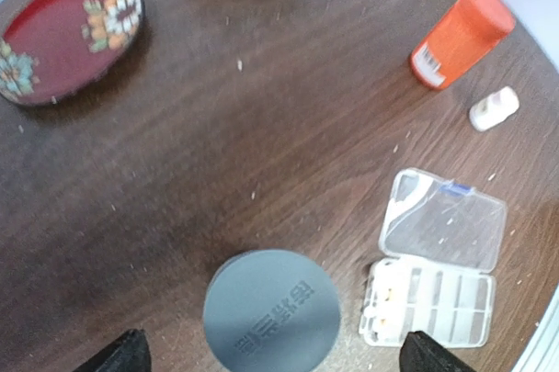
Compared with the fingertips, the grey cap seen at <271, 308> sits off to the side by 2mm to the left.
To bring the fingertips to the red flowered plate seen at <61, 43>, the gripper must move 199mm to the left, 123mm up and 189mm forward.
The Euclidean distance from the gripper fingertips to the orange bottle seen at <478, 22> is 268mm.
To be level with the grey cap seen at <271, 308>, the gripper must still advance 16mm.
